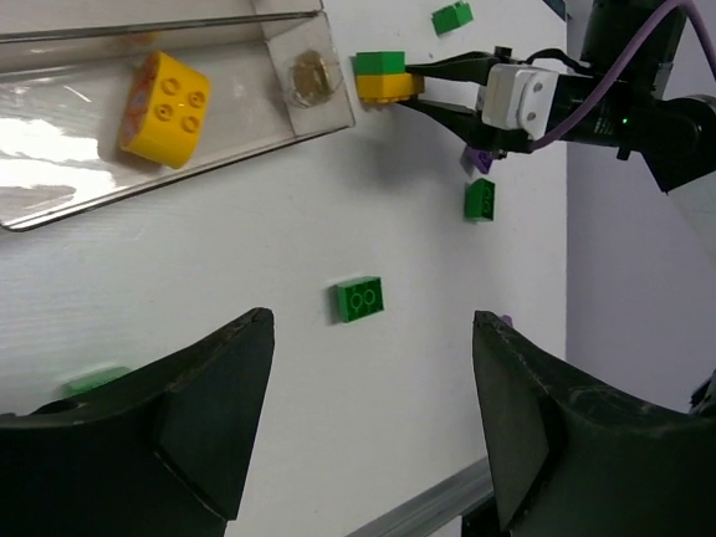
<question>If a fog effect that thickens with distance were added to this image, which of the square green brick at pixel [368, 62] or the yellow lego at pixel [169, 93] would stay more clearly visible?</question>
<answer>The yellow lego</answer>
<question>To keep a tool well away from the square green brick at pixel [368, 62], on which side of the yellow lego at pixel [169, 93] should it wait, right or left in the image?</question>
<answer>Left</answer>
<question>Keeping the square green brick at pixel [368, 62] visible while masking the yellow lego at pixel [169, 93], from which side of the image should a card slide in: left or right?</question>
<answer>Left</answer>
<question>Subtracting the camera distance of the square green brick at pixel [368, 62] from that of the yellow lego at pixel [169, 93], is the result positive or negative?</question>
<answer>Negative</answer>
